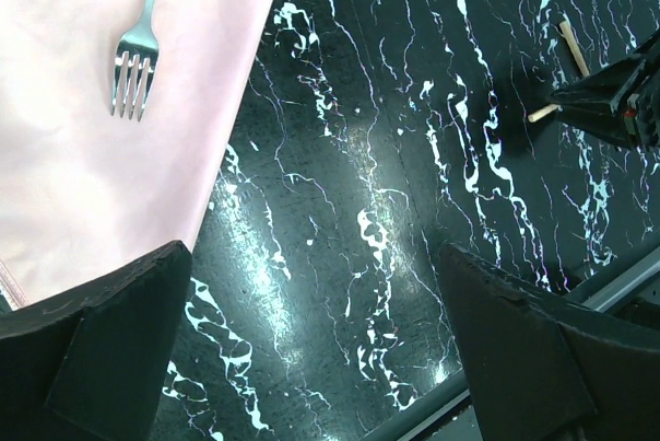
To grasp the salmon-pink napkin at (82, 189), the jaws have to slide left.
Distance from the fingertips to the silver fork at (138, 49): 23.3 centimetres.
The fingertips would come level with the salmon-pink napkin at (82, 189) after a forward move of 11.4 centimetres.
